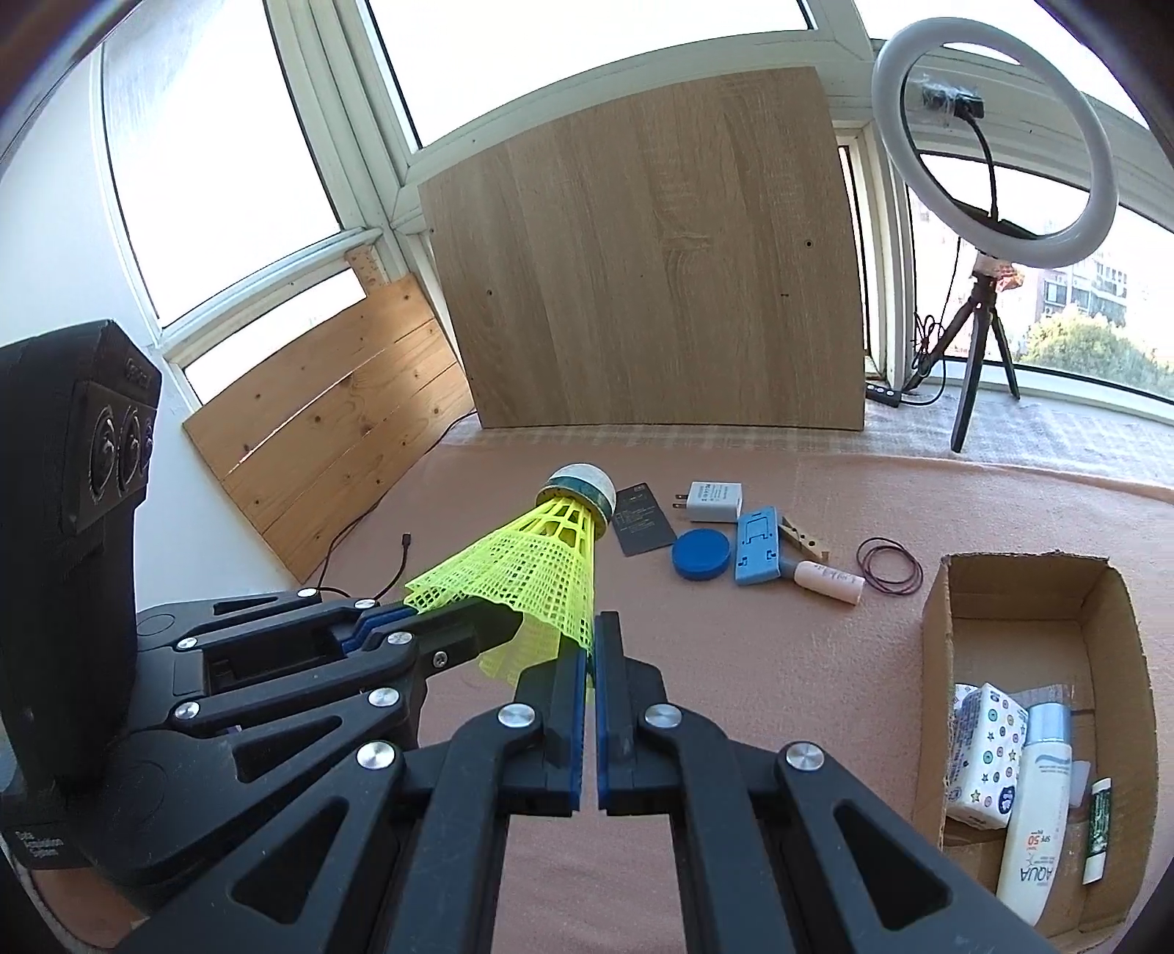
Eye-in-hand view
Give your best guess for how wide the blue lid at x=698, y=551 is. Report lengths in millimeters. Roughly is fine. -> About 49 mm.
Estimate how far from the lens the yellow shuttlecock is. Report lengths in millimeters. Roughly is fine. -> About 122 mm.
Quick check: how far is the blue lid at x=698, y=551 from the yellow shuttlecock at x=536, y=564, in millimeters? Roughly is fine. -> About 269 mm.
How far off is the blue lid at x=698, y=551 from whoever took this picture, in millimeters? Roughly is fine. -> About 368 mm.
